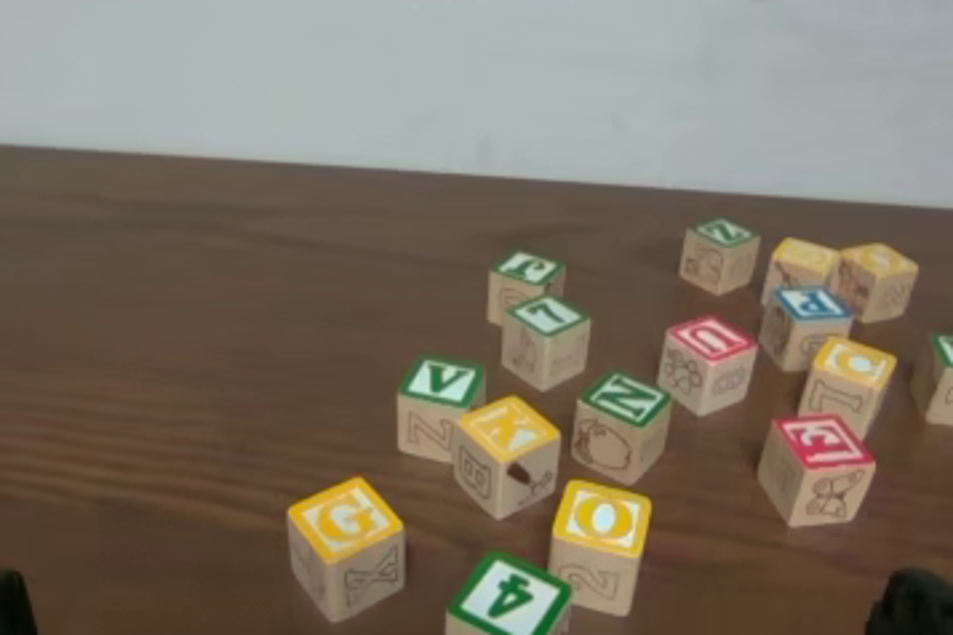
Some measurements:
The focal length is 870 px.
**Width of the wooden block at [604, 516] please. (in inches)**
Approx. 1.1 inches

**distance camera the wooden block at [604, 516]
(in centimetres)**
Approx. 29.4 centimetres

